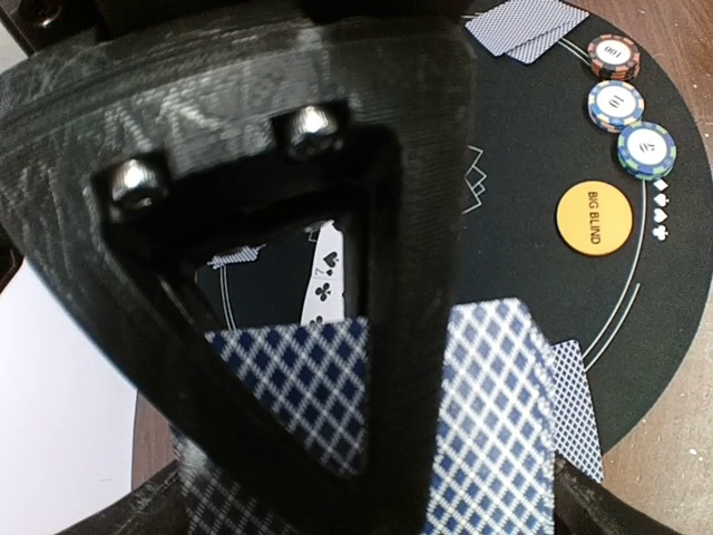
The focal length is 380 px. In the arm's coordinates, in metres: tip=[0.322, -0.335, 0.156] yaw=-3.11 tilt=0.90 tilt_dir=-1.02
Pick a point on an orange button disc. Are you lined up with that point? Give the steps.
Orange button disc: pixel (594, 217)
Where the gripper would land if lowered vertically: (370, 473)
Gap right in the image ~ 0.078 m
Gap up in the image ~ 0.121 m
Image right, in the arm's axes = (cos(yaw), sin(yaw)) = (cos(-3.11), sin(-3.11)) = (-1.000, -0.032)
Image up, in the arm's axes = (-sin(yaw), cos(yaw)) = (0.032, -1.000)
Move = gap right * image right + gap up * image up = 0.078 * (-1.000, -0.032) + 0.121 * (0.032, -1.000) = (-0.074, -0.123) m
Goal = tip + move = (0.322, -0.335) + (-0.074, -0.123) = (0.248, -0.458) m
Distance to move = sqrt((-0.074)**2 + (-0.123)**2) = 0.144 m
Lined up (within 0.02 m)? 0.144 >= 0.02, so no
